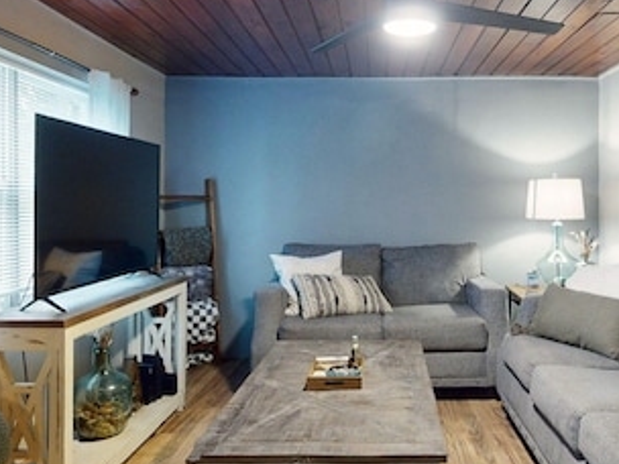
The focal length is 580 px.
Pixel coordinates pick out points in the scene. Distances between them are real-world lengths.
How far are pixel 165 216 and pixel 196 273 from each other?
622mm

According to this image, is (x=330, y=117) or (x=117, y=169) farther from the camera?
(x=330, y=117)

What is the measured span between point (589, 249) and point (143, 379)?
319 cm

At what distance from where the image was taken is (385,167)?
455 cm

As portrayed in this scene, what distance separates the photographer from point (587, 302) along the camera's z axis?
9.37 ft

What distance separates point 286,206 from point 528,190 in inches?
73.9

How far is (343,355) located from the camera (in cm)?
275

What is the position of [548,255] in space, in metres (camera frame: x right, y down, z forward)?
(1.90, 0.18, 4.38)

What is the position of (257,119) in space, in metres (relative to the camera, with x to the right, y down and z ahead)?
(-0.38, -0.89, 4.64)

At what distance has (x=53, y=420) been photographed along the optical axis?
236 centimetres

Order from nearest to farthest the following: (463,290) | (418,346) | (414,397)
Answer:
1. (414,397)
2. (418,346)
3. (463,290)

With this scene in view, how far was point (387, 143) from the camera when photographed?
4546 millimetres

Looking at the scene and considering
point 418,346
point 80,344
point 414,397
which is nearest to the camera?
point 414,397

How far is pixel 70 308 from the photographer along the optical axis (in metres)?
2.72

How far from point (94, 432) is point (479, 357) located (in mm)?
2206

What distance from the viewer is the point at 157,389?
343 centimetres

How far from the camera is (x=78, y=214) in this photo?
110 inches

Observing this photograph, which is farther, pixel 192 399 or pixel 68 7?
pixel 192 399

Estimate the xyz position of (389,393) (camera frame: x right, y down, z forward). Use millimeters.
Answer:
(314, 608, 2162)

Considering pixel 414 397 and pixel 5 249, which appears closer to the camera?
pixel 414 397

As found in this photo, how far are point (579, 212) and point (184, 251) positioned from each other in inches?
113

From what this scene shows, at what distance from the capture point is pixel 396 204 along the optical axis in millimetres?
4556

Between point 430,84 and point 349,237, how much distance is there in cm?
137
